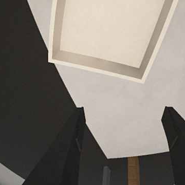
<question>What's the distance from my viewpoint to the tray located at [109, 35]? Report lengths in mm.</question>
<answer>264 mm</answer>
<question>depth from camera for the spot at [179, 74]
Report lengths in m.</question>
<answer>0.291 m</answer>
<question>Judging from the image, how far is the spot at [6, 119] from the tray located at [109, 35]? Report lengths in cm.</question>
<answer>231.7 cm</answer>
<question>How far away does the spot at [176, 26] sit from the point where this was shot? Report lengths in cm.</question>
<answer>22.9 cm</answer>
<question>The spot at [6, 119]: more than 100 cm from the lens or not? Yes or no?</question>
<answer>yes</answer>
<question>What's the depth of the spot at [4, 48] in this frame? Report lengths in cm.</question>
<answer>127.1 cm</answer>
